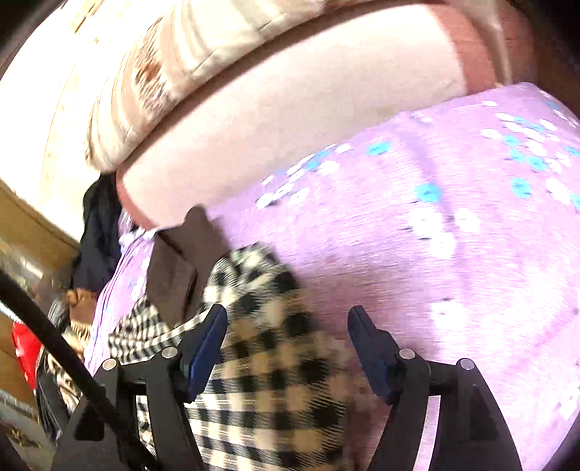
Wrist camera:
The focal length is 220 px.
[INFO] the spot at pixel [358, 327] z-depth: 10 cm
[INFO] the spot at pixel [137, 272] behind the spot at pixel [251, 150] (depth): 10 cm
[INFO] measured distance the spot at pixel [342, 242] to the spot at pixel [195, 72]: 28 cm
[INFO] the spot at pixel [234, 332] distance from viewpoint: 16 cm
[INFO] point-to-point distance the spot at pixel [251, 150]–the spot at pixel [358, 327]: 28 cm
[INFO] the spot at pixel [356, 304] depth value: 15 cm
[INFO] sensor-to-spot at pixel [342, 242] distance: 18 cm
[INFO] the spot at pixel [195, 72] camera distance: 20 cm
